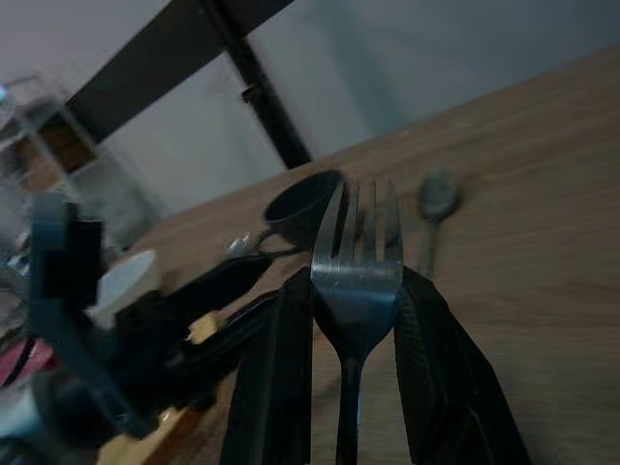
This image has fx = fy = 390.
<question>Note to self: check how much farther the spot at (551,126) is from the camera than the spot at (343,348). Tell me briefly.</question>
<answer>About 32 centimetres.</answer>
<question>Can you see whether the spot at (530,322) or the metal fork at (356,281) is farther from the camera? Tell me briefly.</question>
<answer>That would be the spot at (530,322).</answer>
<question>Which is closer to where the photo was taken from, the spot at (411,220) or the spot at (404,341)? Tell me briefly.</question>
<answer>Pretty sure it's the spot at (404,341).</answer>
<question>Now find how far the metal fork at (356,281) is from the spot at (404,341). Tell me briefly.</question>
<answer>About 2 centimetres apart.</answer>
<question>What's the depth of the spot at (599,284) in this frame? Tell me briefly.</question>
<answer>Around 23 centimetres.</answer>
